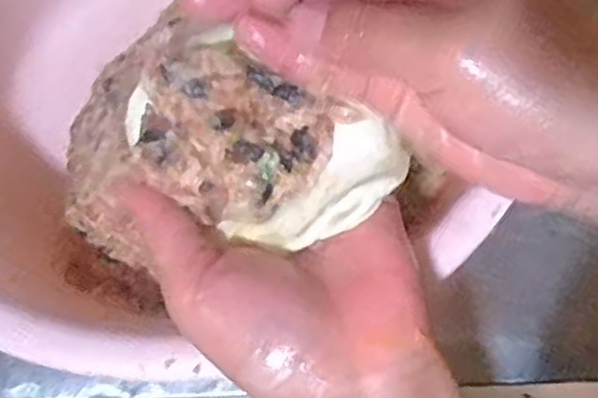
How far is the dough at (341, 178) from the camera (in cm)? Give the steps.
Opposite edges: (186, 39), (372, 214)
Actual size ~ 9.0 cm
Size in the image = sqrt((372 - 186)**2 + (214 - 39)**2) = 255 px
Focal length ~ 720 px
Depth = focal length * actual size / size in the image = 720 * 9.0 / 255 = 25.4 cm
